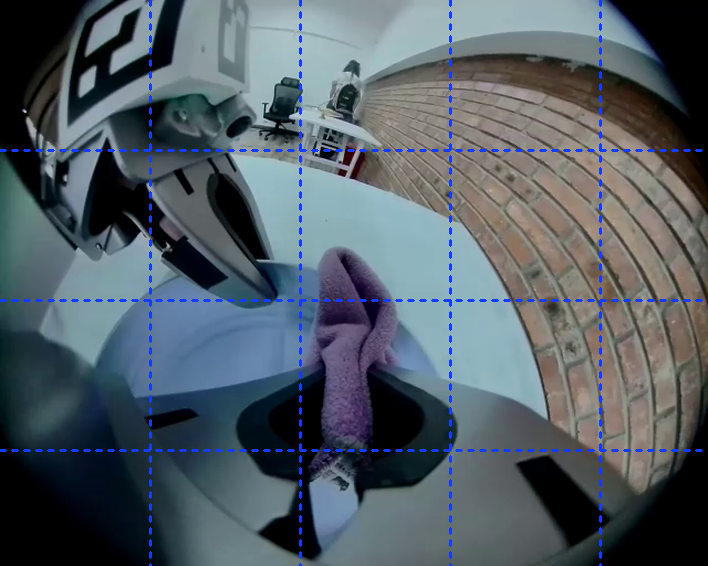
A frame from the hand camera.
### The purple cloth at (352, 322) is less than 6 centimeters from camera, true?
no

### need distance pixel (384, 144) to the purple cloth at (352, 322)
147.4 centimeters

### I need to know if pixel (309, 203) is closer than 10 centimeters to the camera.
no

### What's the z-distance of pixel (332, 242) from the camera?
20.8 centimeters

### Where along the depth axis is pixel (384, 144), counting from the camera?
107.9 centimeters

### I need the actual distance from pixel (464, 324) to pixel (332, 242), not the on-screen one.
21.7 centimeters

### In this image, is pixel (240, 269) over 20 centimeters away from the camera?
no

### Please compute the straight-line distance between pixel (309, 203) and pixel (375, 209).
12.5 centimeters

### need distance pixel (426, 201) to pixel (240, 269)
75.1 centimeters

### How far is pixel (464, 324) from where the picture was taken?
21.1 centimeters

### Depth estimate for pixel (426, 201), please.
64.4 centimeters

